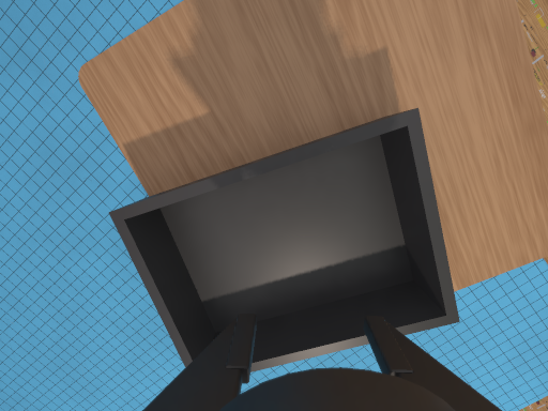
Operator: Tell me the distance from the camera to the tray near (300,245).
Robot: Depth: 0.210m.
Operator: How far does the surface at (329,271) sit from the tray near (300,245)?
Robot: Around 0.034m.
Operator: i need the depth for the surface at (514,143)
Robot: The surface at (514,143) sits about 0.187m away.
Operator: So which is further, the surface at (21,57) or the surface at (422,153)?
Robot: The surface at (21,57), I'd say.
Operator: Give me the range from the camera to the surface at (329,271).
Robot: Roughly 0.214m.
Operator: is the surface at (541,317) behind the surface at (160,108) depth-wise
Write 1 for yes and 0 for no.
Robot: 1
Operator: How far away does the surface at (486,355) sit from the point where this was shot?
Robot: I'd estimate 0.232m.
